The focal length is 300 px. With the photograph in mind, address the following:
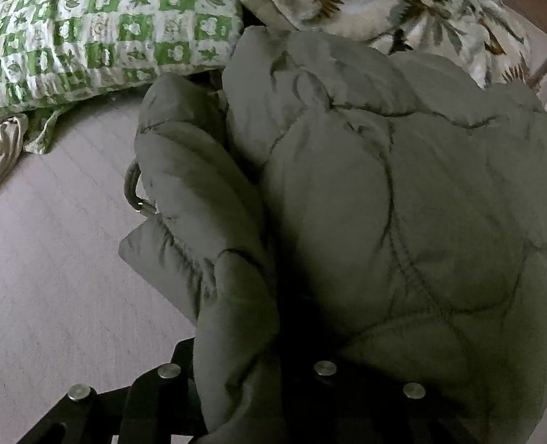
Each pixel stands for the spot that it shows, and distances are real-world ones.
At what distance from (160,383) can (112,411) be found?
1.7 cm

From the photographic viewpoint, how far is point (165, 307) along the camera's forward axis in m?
0.252

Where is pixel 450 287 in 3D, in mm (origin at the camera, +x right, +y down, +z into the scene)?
(67, 23, 94)

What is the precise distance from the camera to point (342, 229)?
4.13 inches

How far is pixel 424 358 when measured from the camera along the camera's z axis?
0.086 metres

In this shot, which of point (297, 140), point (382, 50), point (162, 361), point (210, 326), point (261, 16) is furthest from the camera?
point (382, 50)

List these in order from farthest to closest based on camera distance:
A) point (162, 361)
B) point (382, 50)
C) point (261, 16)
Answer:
point (382, 50), point (261, 16), point (162, 361)

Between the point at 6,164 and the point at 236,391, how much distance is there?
1.526 ft

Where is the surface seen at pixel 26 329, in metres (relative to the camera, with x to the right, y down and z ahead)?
(-0.246, 0.107, 0.205)

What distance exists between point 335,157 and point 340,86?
0.042 m

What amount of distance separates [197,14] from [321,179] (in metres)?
0.311

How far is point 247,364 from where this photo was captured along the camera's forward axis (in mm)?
74

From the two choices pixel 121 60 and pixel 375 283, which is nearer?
pixel 375 283

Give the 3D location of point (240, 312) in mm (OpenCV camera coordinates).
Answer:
(-9, 26, 83)

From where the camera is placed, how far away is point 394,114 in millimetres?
127

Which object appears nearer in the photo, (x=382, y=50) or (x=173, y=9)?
(x=173, y=9)

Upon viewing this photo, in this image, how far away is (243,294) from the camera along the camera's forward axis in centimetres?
8.6

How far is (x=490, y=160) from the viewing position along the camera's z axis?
0.113 meters

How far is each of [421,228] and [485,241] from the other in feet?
0.106

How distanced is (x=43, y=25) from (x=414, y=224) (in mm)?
451

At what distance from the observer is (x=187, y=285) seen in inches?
3.74

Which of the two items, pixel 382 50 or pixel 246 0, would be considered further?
pixel 382 50

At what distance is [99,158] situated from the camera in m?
0.340
